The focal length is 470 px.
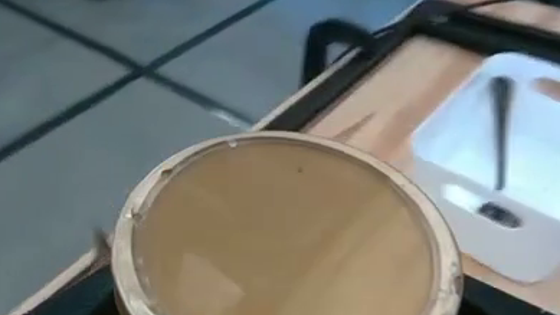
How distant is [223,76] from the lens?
225.1 cm

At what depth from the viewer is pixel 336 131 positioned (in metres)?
0.521

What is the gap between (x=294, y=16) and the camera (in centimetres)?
271.8

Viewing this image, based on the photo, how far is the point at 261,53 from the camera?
7.919 feet

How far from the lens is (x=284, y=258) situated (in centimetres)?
9.8

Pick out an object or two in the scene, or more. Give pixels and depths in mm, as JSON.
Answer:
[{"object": "gold-lidded jar", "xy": [290, 276], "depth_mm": 96}]

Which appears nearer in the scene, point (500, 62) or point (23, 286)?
point (500, 62)

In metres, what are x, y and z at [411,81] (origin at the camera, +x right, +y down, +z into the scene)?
(0.158, -0.092, 0.598)

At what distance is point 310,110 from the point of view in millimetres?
532

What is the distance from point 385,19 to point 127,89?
4.734 feet

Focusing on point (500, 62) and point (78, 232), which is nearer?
point (500, 62)

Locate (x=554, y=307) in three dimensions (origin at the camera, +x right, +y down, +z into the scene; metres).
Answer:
(0.207, 0.114, 0.365)

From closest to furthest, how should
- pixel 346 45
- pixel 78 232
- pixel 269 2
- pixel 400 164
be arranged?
pixel 400 164 → pixel 346 45 → pixel 78 232 → pixel 269 2

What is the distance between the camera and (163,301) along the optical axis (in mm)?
79

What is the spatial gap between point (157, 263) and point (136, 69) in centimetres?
236.4

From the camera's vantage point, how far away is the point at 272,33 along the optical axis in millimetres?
2573

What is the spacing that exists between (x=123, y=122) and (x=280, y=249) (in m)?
2.000
